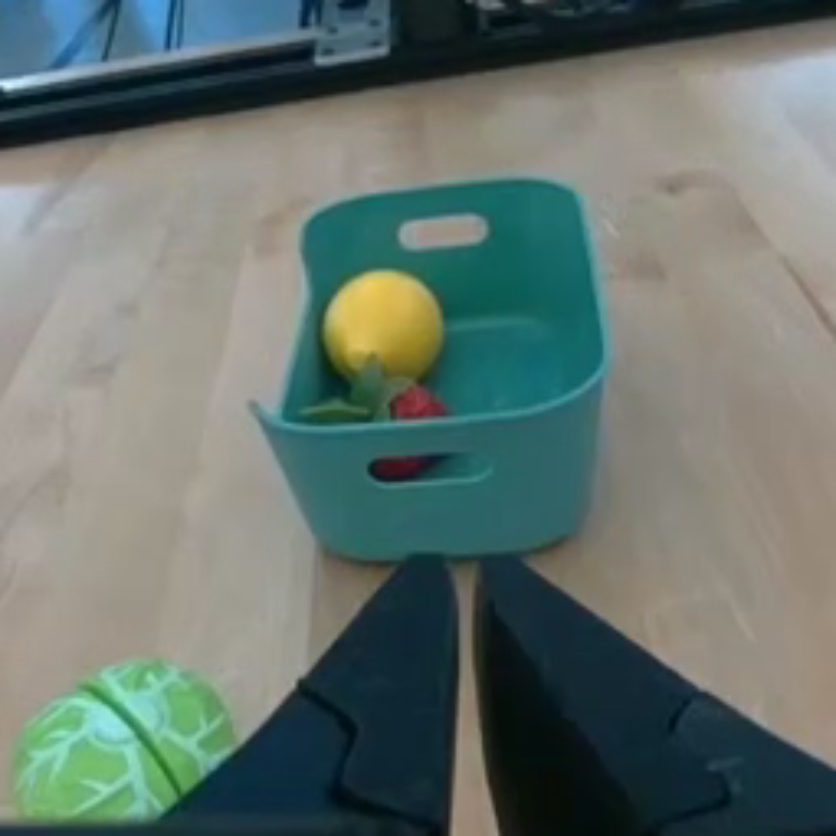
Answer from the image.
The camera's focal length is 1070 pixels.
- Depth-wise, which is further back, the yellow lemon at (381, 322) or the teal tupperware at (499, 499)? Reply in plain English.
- From the camera's viewpoint, the farther of the yellow lemon at (381, 322) and the teal tupperware at (499, 499) is the yellow lemon.
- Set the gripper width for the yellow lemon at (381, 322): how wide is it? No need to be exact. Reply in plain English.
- For the yellow lemon at (381, 322), the width is 4 cm.
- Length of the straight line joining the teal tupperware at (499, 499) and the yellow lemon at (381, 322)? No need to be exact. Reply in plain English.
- As the crow flies, the teal tupperware at (499, 499) to the yellow lemon at (381, 322) is 10 cm.
